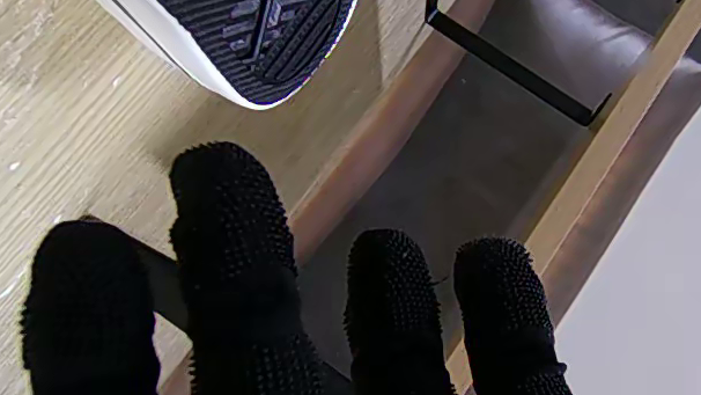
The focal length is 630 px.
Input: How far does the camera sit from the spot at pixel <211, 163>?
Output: Its depth is about 8.9 centimeters.
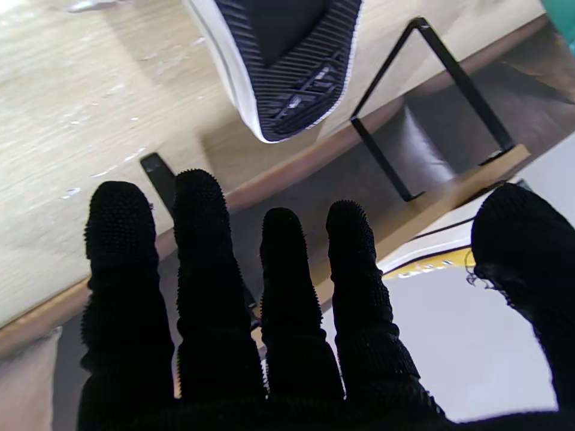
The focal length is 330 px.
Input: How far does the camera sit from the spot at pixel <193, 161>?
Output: Its depth is about 30.8 centimeters.
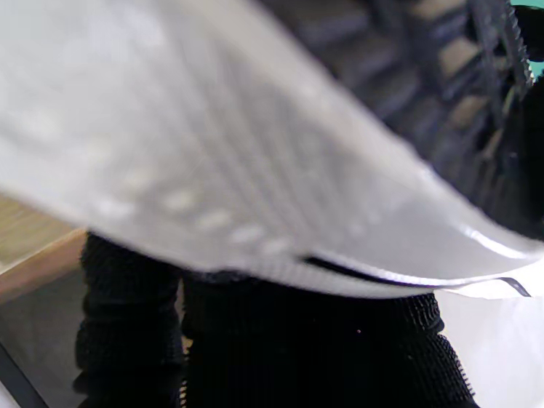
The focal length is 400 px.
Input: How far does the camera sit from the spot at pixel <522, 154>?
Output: Its depth is about 7.2 centimeters.
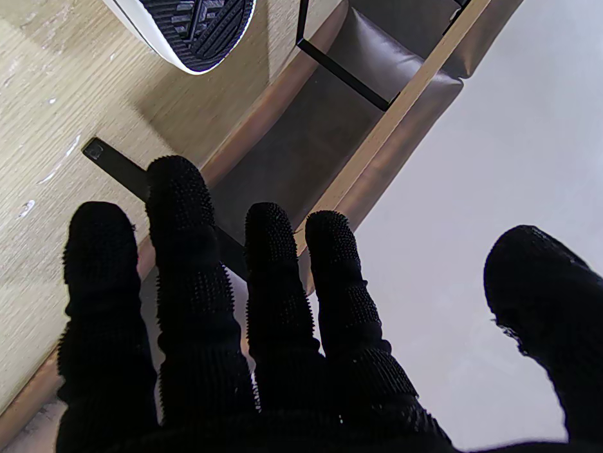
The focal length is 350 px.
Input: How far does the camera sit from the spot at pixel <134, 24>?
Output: Its depth is about 14.1 centimeters.
